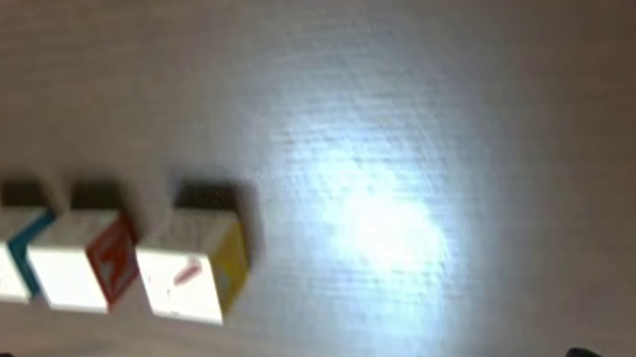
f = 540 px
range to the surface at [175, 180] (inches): 8.2
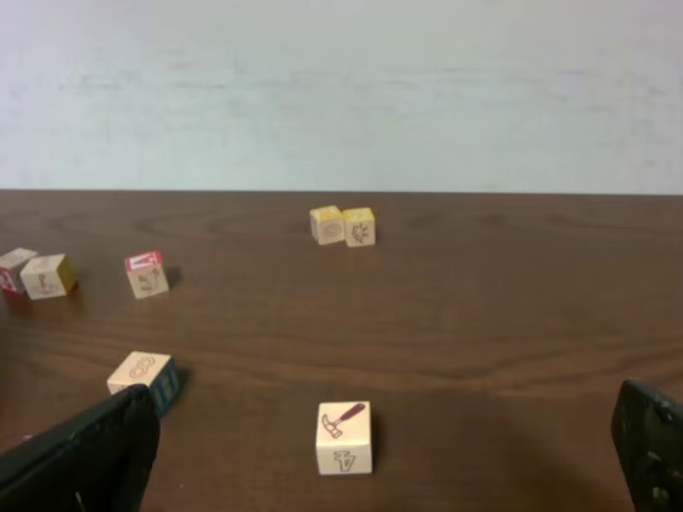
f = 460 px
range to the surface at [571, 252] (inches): 17.5
